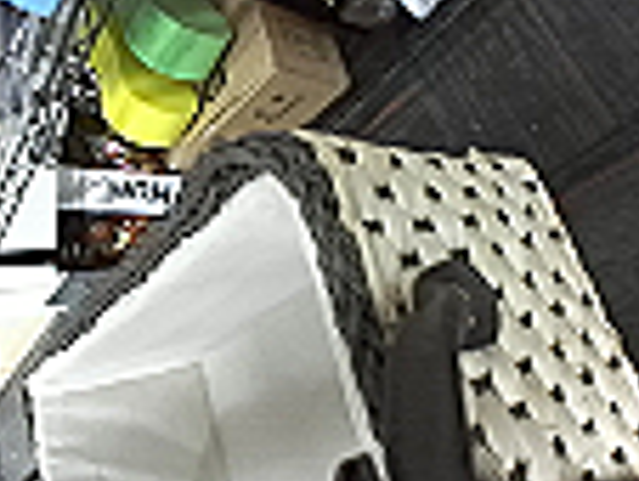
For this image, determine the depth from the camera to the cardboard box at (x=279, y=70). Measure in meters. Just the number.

0.609

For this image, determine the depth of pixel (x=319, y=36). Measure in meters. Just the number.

0.683

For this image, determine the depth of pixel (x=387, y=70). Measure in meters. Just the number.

0.673

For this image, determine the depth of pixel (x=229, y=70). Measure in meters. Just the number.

0.658

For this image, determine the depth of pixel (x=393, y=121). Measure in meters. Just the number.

0.908

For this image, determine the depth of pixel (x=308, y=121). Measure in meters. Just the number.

0.756

